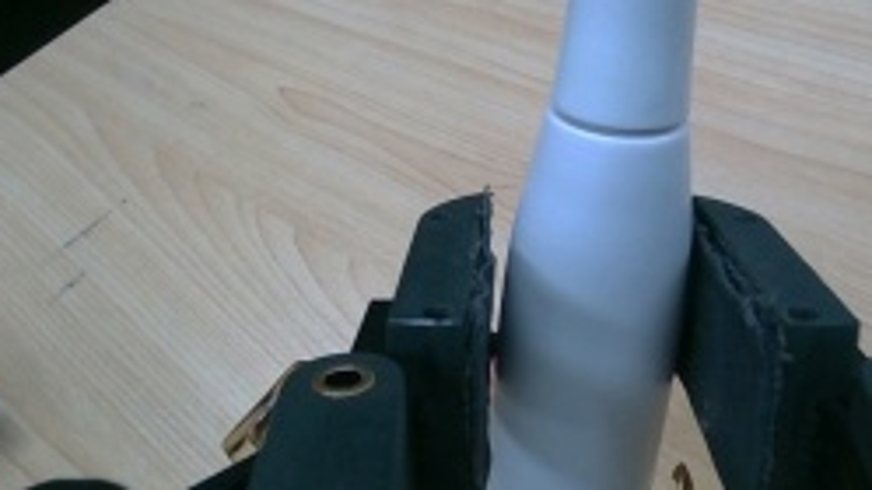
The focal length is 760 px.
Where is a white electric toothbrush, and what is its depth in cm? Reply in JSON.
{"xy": [600, 239], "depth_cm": 8.5}
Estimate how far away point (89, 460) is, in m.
0.231
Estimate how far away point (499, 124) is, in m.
0.296
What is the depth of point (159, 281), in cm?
27.3
